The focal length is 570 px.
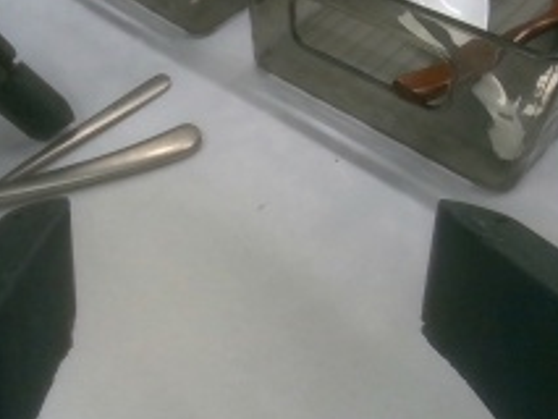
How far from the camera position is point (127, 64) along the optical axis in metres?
0.329

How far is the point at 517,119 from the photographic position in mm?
227

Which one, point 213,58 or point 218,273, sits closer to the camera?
point 218,273

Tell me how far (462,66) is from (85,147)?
0.605 ft

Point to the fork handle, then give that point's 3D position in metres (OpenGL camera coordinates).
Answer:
(95,124), at (-0.099, 0.046, -0.298)

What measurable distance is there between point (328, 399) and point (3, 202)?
0.591ft

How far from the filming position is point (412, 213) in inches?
10.20

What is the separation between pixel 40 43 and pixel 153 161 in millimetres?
138

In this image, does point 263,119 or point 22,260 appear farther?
point 263,119

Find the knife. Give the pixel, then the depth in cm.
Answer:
[37,184], 27.0 cm

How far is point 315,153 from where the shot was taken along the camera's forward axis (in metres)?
0.282

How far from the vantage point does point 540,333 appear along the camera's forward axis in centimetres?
8.1

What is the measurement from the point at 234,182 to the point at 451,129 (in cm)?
9.8

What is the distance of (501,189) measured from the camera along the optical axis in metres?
0.261

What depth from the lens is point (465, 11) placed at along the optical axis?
12.37 inches

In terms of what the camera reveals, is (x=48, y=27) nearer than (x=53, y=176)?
No

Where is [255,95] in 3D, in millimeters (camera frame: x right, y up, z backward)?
(-13, 62, -308)

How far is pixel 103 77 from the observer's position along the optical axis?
12.76 inches

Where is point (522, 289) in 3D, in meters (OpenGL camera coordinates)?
(0.033, -0.011, -0.083)
